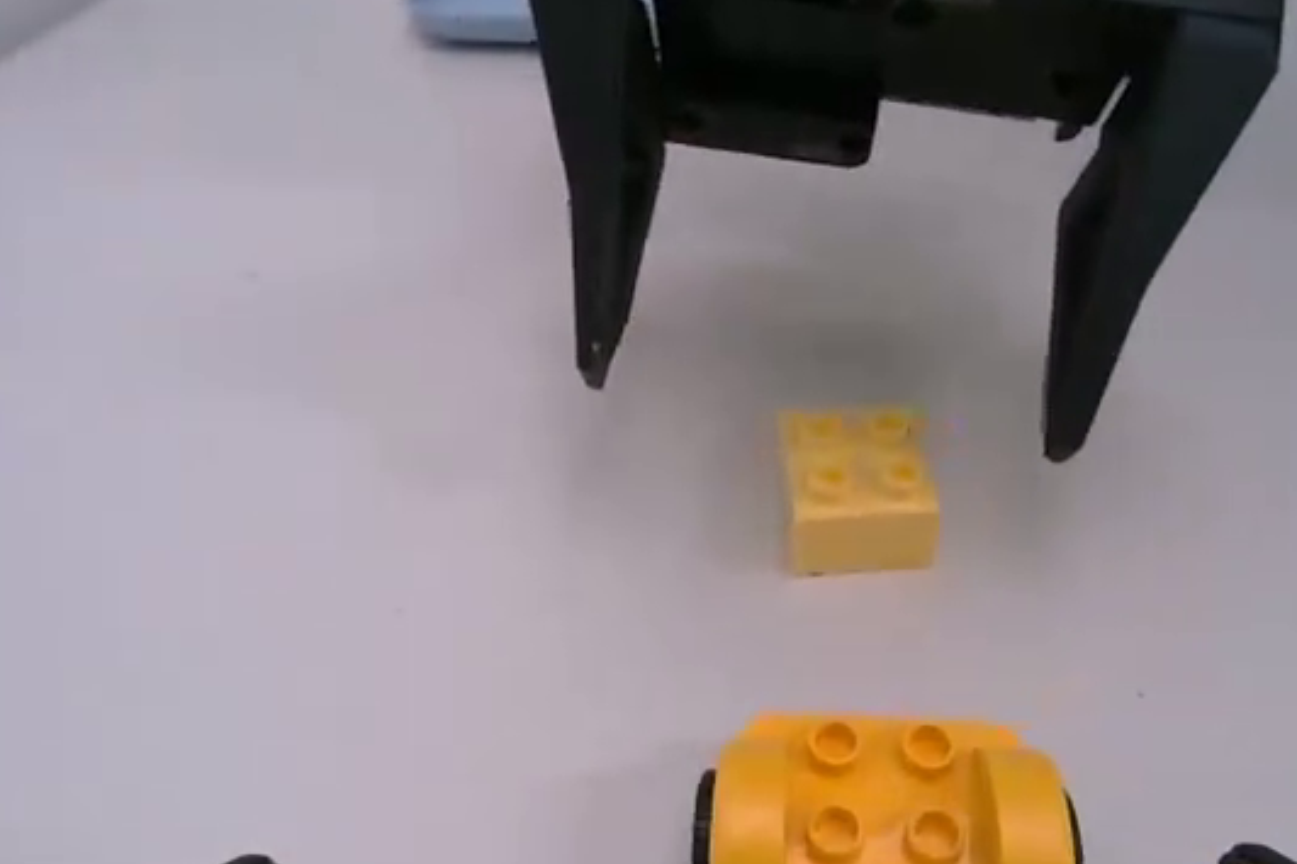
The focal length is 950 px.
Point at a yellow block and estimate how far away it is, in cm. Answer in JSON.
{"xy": [862, 495], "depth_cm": 20.7}
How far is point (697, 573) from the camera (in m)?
0.219
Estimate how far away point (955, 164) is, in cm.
34.5
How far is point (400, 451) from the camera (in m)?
0.248
